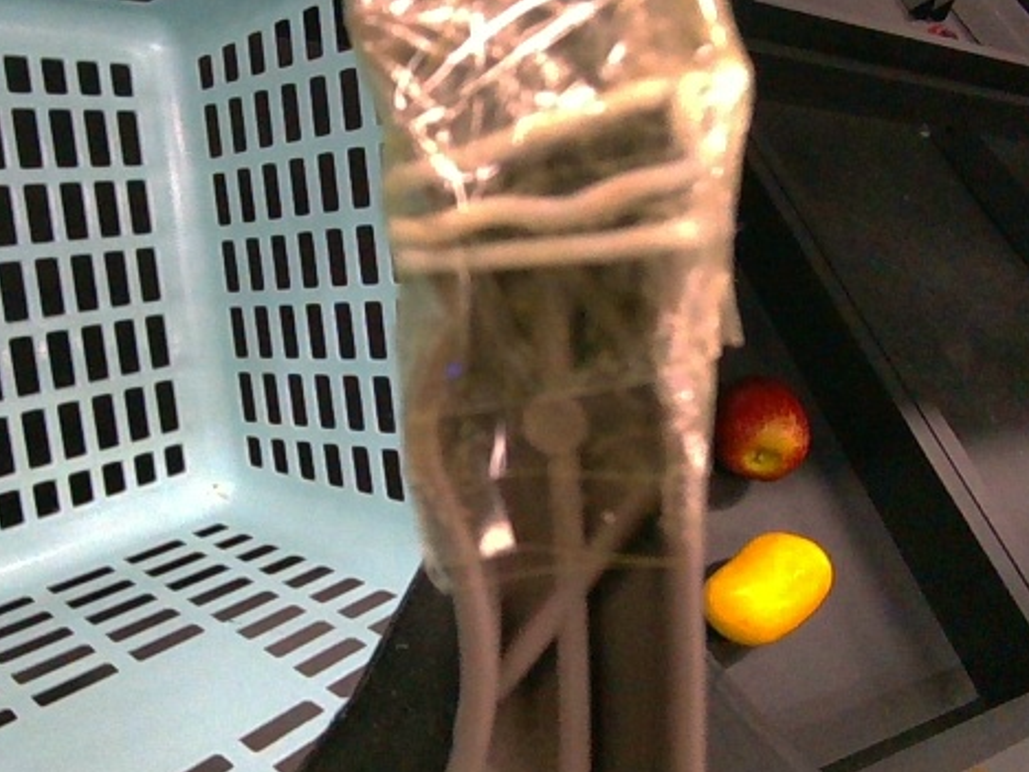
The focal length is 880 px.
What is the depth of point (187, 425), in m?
0.360
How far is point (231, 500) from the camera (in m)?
0.361
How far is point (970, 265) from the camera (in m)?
1.148
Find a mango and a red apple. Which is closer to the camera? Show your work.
Mango: pixel (768, 583), depth ≈ 63.1 cm
Red apple: pixel (761, 427), depth ≈ 72.1 cm
Compare the depths: 63.1 < 72.1
Closer to the camera: mango
